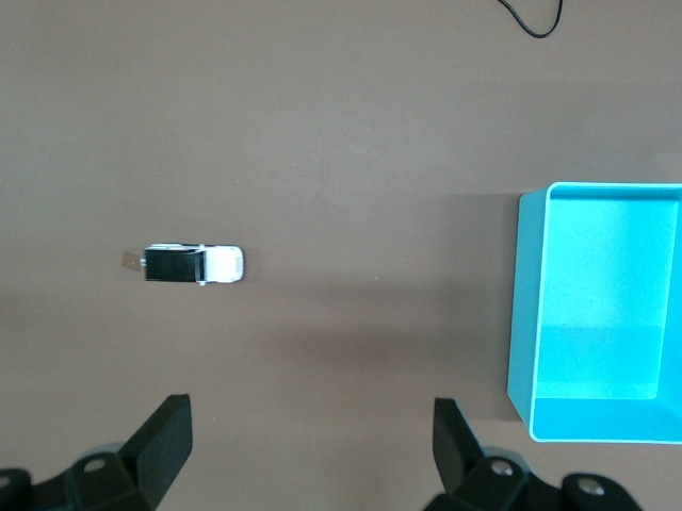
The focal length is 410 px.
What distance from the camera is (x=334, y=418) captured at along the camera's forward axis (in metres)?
0.616

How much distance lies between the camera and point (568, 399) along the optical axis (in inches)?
23.78

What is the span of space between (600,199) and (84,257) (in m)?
0.736

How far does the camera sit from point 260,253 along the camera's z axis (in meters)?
0.588

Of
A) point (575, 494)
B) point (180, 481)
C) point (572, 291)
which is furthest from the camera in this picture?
point (180, 481)

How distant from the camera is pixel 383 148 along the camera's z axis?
567 mm

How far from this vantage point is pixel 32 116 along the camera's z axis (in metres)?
0.570

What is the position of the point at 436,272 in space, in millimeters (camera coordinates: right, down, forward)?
(132, 21, 587)

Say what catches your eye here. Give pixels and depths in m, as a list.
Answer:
- turquoise bin [597,320]: 0.591 m
- white jeep toy [194,265]: 0.510 m

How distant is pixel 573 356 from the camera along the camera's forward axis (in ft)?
1.960

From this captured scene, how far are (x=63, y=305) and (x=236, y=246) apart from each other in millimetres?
274

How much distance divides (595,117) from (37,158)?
0.777 metres

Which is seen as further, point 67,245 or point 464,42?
point 67,245

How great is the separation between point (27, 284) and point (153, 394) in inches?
9.64

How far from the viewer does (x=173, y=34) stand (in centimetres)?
55.3

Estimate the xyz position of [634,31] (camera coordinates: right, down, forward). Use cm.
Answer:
(38.6, -30.0, 54.3)

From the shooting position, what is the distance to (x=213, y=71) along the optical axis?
0.558 metres
